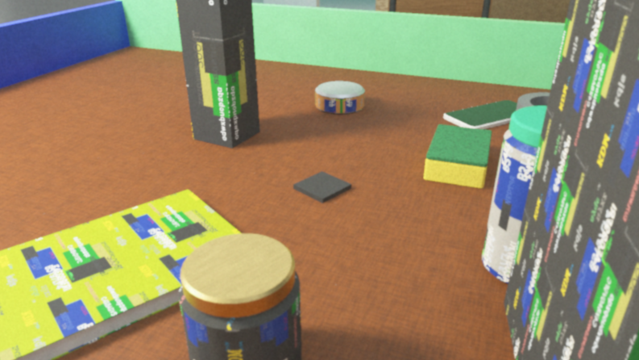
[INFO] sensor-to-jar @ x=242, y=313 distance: 31.4 centimetres
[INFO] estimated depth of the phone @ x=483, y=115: 83.9 centimetres
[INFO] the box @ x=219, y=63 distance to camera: 68.6 centimetres
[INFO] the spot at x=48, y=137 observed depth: 77.8 centimetres
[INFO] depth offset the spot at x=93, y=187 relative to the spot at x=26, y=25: -38.7 centimetres
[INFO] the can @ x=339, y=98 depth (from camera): 84.6 centimetres
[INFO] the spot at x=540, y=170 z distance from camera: 36.5 centimetres
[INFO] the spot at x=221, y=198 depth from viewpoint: 61.3 centimetres
